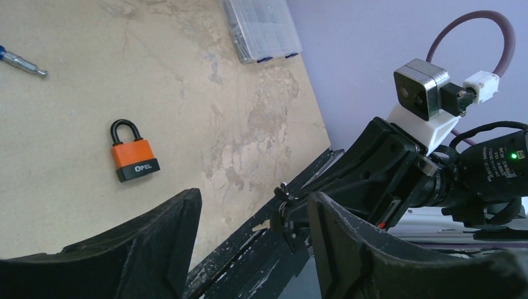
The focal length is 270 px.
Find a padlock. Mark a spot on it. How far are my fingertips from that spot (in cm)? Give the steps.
Where the fingertips would meet: at (253, 195), depth ≈ 14.8 cm
Padlock: at (136, 162), depth ≈ 31.0 cm
Forward = object depth - fingertip depth = 31.0 - 14.8 = 16.2 cm
Right of the fingertips ≈ -14.5 cm
Down from the fingertips ≈ -1.2 cm
Total distance = sqrt(forward^2 + right^2 + down^2) = sqrt(16.2^2 + (-14.5)^2 + (-1.2)^2) = 21.8 cm
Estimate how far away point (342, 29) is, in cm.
70.7
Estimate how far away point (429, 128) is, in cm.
22.8
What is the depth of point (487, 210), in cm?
27.3
